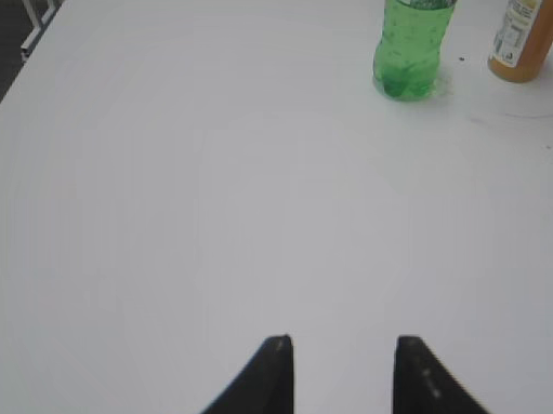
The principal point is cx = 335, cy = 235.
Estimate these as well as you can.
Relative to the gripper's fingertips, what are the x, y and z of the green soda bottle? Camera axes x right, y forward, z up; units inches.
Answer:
(2.4, 11.3, 7.9)
